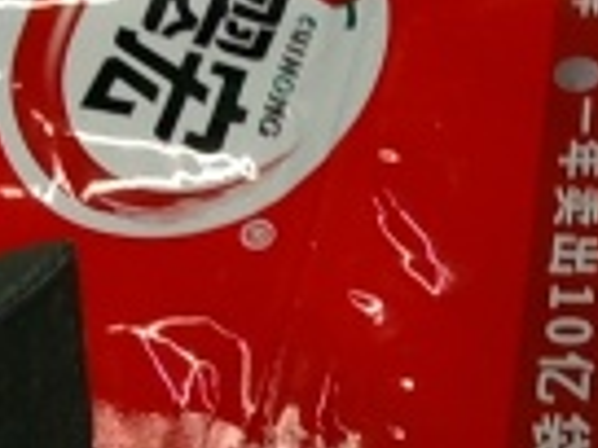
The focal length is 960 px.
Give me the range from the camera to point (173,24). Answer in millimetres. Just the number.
172

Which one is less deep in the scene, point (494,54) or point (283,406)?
point (283,406)

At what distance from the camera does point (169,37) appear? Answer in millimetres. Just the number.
170

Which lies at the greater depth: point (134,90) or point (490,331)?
point (134,90)

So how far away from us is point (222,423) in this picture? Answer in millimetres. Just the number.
129

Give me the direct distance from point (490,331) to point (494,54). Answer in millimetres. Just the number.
55

